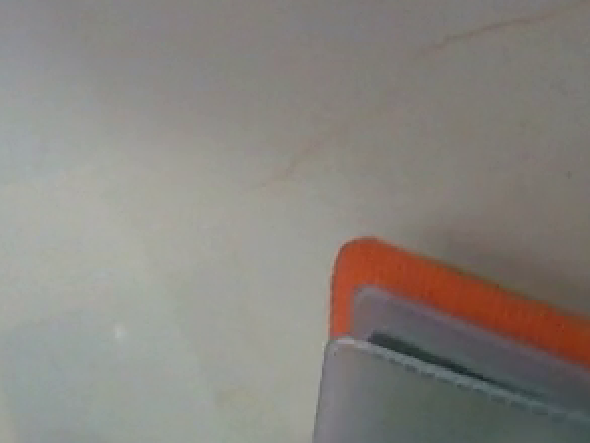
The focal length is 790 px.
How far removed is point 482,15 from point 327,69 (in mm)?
29

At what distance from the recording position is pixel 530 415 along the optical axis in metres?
0.095

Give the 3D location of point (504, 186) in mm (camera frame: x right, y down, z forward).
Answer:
(28, -5, 107)

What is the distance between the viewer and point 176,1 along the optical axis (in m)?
0.148

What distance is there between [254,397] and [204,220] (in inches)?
1.54

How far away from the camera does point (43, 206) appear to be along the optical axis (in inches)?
8.42

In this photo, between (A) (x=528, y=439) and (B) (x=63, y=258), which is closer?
(A) (x=528, y=439)

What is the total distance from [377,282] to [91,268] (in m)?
0.113

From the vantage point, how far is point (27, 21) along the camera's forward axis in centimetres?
19.1

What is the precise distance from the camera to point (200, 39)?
5.75 inches

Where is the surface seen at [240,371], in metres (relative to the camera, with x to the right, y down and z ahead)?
(-0.012, 0.032, 0.168)

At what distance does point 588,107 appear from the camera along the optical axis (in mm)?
95

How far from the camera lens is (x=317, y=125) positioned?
0.427 ft

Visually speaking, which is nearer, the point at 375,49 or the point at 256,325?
the point at 375,49

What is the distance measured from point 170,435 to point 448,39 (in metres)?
0.133

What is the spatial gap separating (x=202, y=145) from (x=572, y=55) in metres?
0.078

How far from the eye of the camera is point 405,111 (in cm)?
11.6

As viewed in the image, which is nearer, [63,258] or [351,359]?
[351,359]

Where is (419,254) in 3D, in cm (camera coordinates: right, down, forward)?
(1.9, 0.5, 12.1)

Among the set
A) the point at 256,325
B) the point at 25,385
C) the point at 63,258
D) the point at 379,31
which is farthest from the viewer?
the point at 25,385

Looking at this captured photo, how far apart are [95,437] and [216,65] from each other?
13.9cm

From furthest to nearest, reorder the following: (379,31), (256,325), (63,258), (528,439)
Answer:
(63,258) > (256,325) > (379,31) > (528,439)

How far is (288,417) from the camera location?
0.159 m
